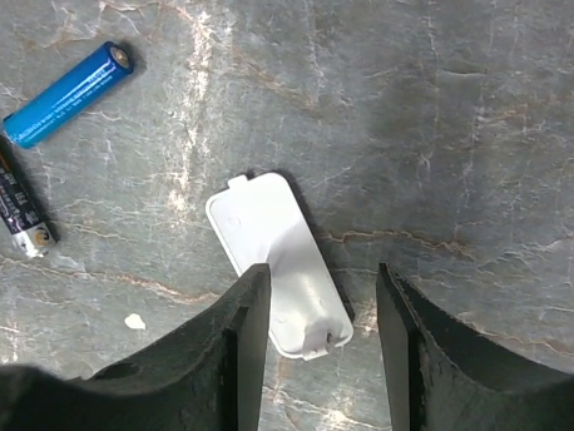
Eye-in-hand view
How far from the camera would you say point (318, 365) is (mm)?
166
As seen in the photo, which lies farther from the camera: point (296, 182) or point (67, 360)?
point (67, 360)
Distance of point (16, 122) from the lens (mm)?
147
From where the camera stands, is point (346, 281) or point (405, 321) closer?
point (405, 321)
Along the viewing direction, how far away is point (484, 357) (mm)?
76
